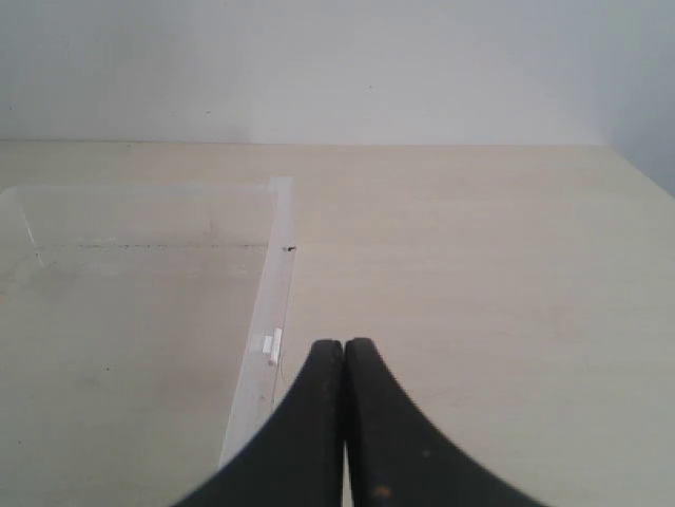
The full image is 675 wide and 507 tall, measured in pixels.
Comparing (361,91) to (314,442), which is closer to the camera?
(314,442)

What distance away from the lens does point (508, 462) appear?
0.936ft

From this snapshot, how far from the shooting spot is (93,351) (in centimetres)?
33.3

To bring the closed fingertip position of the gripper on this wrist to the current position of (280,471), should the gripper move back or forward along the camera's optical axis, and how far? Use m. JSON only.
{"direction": "back", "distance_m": 0.051}

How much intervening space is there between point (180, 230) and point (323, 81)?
0.27 metres

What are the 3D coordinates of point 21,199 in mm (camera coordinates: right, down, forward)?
(-247, -26, 413)

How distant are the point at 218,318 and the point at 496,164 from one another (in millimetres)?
382

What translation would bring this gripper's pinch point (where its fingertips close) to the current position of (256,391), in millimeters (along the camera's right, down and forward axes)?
(-41, 45, 138)

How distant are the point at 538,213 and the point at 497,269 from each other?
113mm

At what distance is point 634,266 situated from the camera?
447 mm

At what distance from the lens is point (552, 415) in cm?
31.2

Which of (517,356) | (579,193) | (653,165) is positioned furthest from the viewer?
(653,165)

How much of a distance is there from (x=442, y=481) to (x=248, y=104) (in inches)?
23.34

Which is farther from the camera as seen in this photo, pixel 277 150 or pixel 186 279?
pixel 277 150

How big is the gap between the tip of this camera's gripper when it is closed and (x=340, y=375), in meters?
0.02

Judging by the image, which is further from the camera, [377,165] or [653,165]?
[653,165]

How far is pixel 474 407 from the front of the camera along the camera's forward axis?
1.034ft

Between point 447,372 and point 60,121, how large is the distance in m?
0.54

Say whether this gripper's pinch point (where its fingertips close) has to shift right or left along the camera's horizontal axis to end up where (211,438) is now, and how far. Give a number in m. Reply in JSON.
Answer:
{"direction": "left", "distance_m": 0.071}

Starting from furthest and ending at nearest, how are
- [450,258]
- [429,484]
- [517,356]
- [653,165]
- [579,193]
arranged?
[653,165], [579,193], [450,258], [517,356], [429,484]

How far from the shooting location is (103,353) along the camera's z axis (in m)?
0.33

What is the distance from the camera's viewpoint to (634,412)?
31.6cm

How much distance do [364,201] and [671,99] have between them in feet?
1.34

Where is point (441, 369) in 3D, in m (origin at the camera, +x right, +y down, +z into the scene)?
(0.068, 0.089, 0.339)

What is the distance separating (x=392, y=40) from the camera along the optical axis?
1.889 ft

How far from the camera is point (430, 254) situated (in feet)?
1.46

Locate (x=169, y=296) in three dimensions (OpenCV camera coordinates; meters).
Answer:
(-0.121, 0.047, 0.379)
